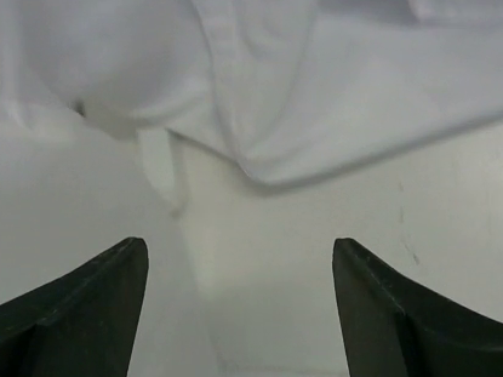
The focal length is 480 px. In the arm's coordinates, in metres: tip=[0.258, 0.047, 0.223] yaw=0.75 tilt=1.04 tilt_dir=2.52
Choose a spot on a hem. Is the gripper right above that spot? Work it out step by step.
Hem: at (272, 177)
Where the gripper would land: (342, 251)
Offset right in the picture ~ -0.055 m
Offset up in the picture ~ 0.060 m
Picture right, in the arm's axes = (cos(yaw), sin(yaw)) = (cos(0.75), sin(0.75)) = (0.732, 0.682)
Picture up, in the arm's axes = (-sin(yaw), cos(yaw)) = (-0.682, 0.732)
Move = offset right * picture right + offset up * picture up = -0.055 * (0.732, 0.682) + 0.060 * (-0.682, 0.732) = (-0.081, 0.006) m
New position = tip + move = (0.258, 0.047) + (-0.081, 0.006) = (0.177, 0.053) m
Length of the move = sqrt((-0.081)**2 + 0.006**2) = 0.081 m
Lined up (within 0.02 m)? 0.081 >= 0.02, so no
